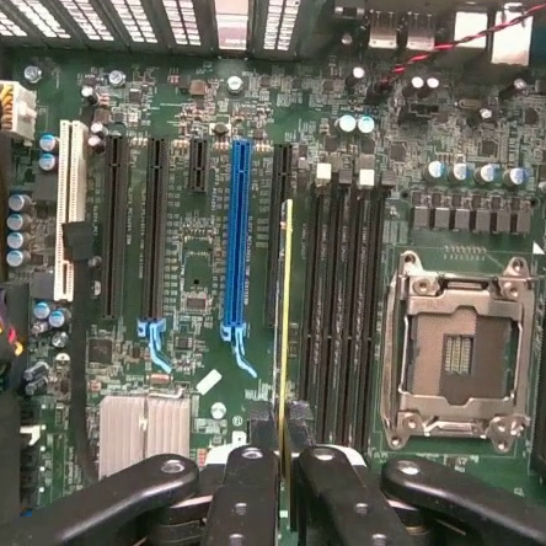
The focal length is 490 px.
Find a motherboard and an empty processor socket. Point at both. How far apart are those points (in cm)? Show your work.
Motherboard: at (188, 265), depth ≈ 24.6 cm
Empty processor socket: at (458, 357), depth ≈ 24.8 cm
Gap across the image ≈ 14.6 cm
Depth gap = 24.8 − 24.6 = 0.2 cm
Total distance = √(gap across the image² + depth gap²) = √(14.6² + 0.2²) = 14.6 cm
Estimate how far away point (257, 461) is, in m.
0.106
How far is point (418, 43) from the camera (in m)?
0.226
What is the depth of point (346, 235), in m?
0.245
